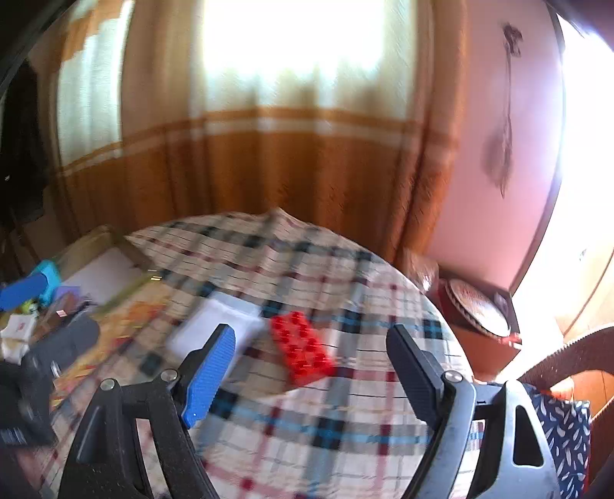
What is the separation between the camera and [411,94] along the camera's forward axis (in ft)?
1.164

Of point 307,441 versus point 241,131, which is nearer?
point 307,441

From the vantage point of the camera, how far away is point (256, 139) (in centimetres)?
52.1

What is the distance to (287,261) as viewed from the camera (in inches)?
11.40

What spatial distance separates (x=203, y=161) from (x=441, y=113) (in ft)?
1.988

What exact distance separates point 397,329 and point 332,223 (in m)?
0.529

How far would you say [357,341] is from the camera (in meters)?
0.199

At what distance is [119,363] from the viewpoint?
0.157 m

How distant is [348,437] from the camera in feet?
0.428

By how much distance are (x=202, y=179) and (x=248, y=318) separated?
56.1 centimetres

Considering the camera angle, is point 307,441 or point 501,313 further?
point 501,313

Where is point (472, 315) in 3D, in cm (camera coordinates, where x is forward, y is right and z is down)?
(49.3, 42.1, 13.0)

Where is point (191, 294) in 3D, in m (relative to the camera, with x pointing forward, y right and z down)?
(0.242, -0.134, 0.034)

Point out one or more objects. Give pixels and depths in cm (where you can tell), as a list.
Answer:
- plaid-covered round table (344,422): 14.0 cm
- wicker chair (566,357)
- clear white box (202,324)
- red studded brick (302,353): 17.2 cm
- woven plate (477,306): 54.2 cm

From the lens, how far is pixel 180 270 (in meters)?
0.276

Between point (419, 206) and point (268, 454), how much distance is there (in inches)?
20.23

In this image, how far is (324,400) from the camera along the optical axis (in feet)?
0.513

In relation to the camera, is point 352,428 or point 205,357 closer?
point 205,357
